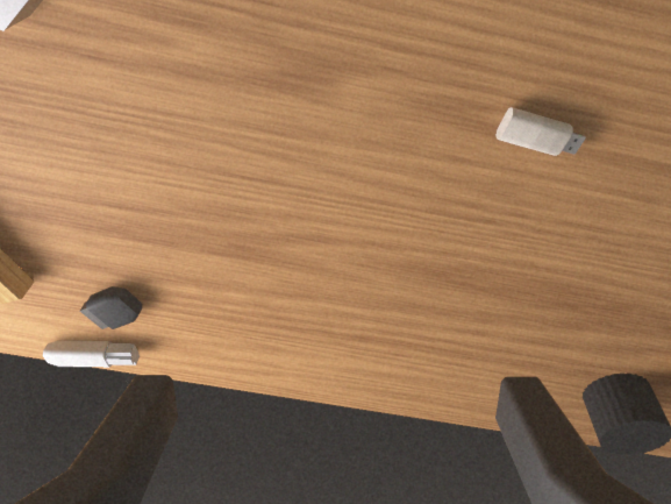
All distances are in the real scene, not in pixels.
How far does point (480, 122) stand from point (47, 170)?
0.185 meters

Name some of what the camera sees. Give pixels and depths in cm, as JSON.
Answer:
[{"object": "cap", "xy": [626, 414], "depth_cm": 27.2}, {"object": "plug", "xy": [539, 133], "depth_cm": 18.5}]

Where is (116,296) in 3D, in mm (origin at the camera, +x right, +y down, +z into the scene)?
(-113, 23, 255)

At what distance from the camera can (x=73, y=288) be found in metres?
0.265

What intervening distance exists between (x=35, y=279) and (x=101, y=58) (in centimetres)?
13.9

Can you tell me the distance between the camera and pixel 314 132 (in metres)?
0.197

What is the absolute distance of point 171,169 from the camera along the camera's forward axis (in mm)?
212

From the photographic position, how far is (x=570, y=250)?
231mm

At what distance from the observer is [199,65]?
181mm

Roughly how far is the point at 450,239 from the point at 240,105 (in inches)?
4.37

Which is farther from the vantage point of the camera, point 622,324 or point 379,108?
point 622,324

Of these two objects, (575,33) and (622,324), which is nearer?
(575,33)

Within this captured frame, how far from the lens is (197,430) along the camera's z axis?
205.9 centimetres

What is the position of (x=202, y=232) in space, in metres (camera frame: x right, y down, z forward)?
(-0.063, -0.009, 0.234)

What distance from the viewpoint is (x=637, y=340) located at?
27.0 cm

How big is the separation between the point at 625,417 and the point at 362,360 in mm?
147

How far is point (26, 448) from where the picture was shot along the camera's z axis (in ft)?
7.369
